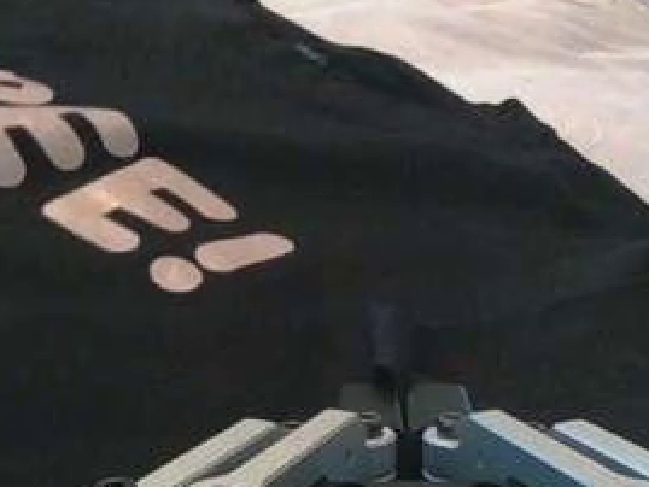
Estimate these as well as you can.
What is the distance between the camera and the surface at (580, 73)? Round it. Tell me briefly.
From the lens, the surface at (580, 73) is about 66 centimetres away.
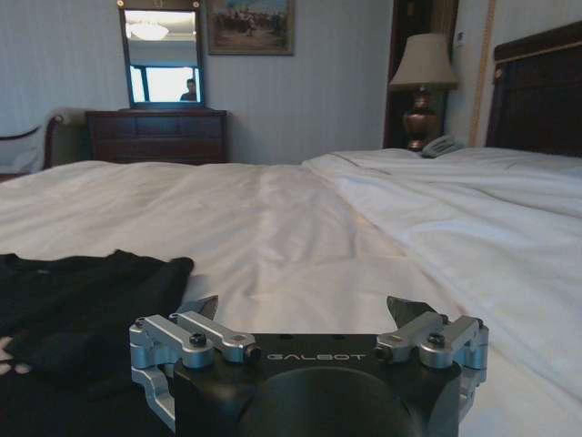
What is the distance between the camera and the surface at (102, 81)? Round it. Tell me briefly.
From the lens, the surface at (102, 81) is about 330 centimetres away.
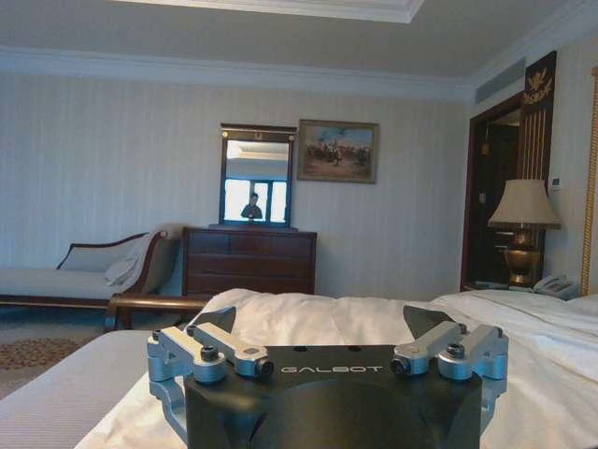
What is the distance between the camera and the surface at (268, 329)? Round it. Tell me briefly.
From the lens, the surface at (268, 329) is about 118 centimetres away.
